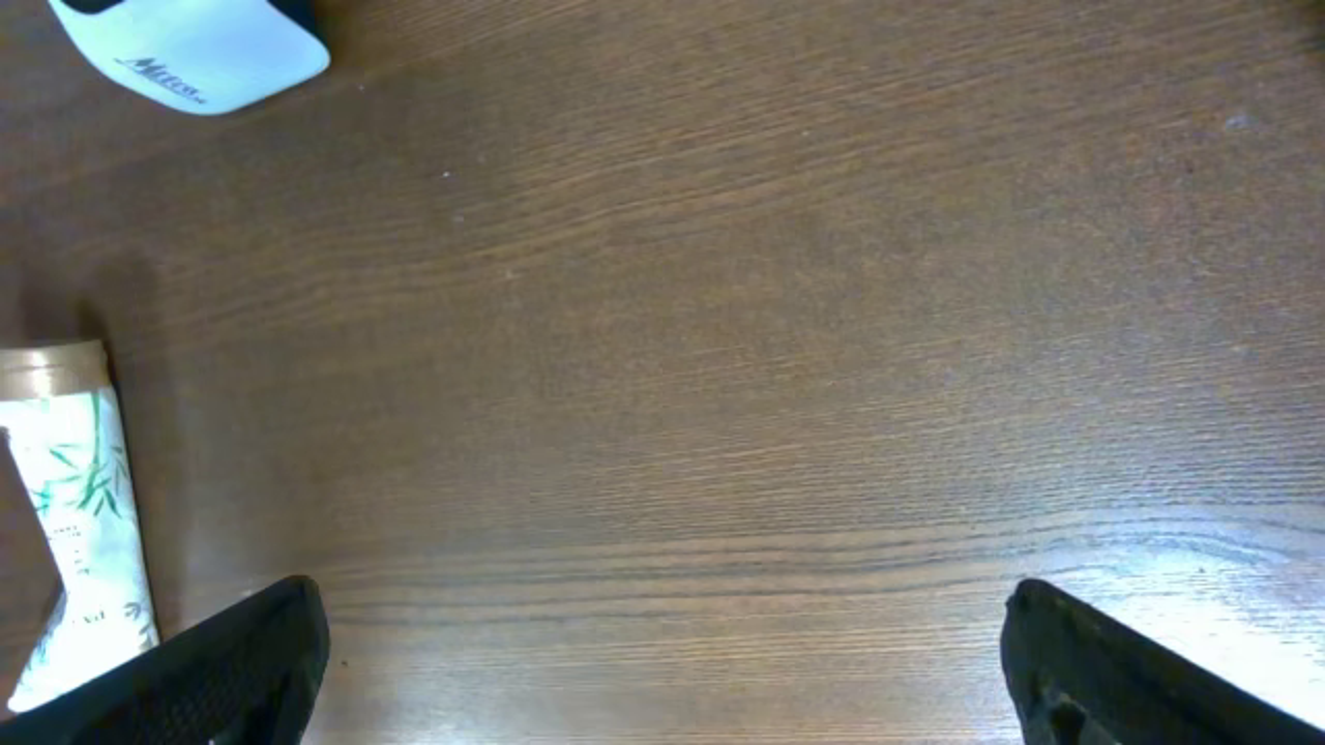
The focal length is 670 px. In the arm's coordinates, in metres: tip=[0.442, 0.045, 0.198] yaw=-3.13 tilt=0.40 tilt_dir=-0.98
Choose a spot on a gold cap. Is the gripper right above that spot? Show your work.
Gold cap: pixel (63, 369)
Going straight down, the gripper lands at: (764, 409)
Error right in the picture ≈ -0.352 m
Error up in the picture ≈ 0.011 m
Picture right, in the arm's axes = (cos(yaw), sin(yaw)) = (cos(-3.13), sin(-3.13)) = (-1.000, -0.012)
Picture up, in the arm's axes = (-sin(yaw), cos(yaw)) = (0.012, -1.000)
Move = error right × picture right + error up × picture up = -0.352 × (-1.000, -0.012) + 0.011 × (0.012, -1.000) = (0.352, -0.007) m
New position = tip + move = (0.442, 0.045) + (0.352, -0.007) = (0.794, 0.038) m
Distance to move = √(0.352² + (-0.007)²) = 0.352 m
Lined up (within 0.02 m)? 0.352 ≥ 0.02, so no
